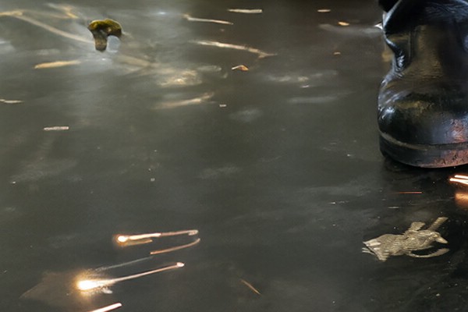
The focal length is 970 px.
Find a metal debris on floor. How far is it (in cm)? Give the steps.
Position in the image: (408, 242)
Edges: (363, 250), (441, 235)
Span in the image = sqrt((441 - 363)^2 + (250 - 235)^2) = 79 px
Physical span ≈ 8.0 cm
Distance = focal length * physical span / span in the image = 970 * 8.0 / 79 = 98.2 cm
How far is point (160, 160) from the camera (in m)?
1.18
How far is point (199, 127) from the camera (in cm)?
127.6
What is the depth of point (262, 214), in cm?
104.2
